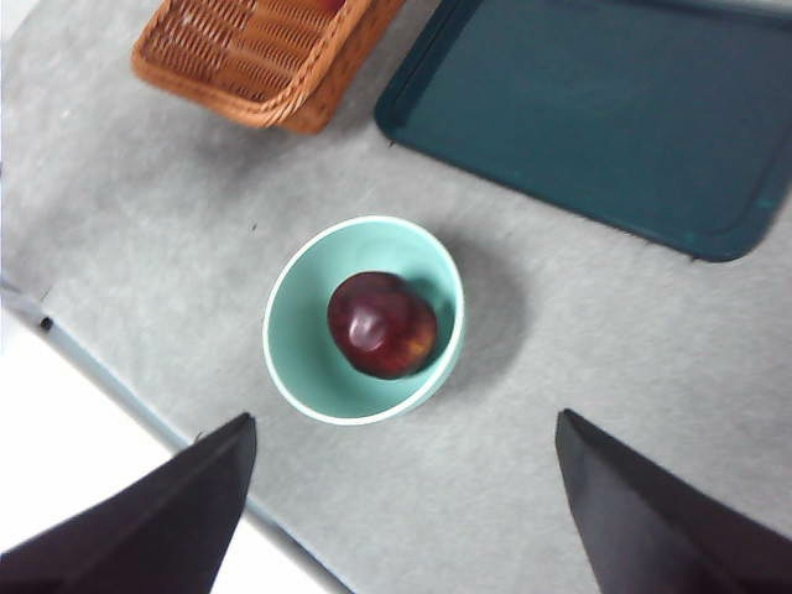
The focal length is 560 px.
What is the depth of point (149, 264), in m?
0.45
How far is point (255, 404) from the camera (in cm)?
37.6
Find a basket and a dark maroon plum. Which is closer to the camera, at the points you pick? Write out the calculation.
Basket: pixel (265, 62), depth: about 47.1 cm
Dark maroon plum: pixel (384, 327), depth: about 29.6 cm
Depths: 29.6 < 47.1
Closer to the camera: dark maroon plum
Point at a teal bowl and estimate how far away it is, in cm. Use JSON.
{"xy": [312, 374], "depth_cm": 33.5}
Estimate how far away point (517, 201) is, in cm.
35.6
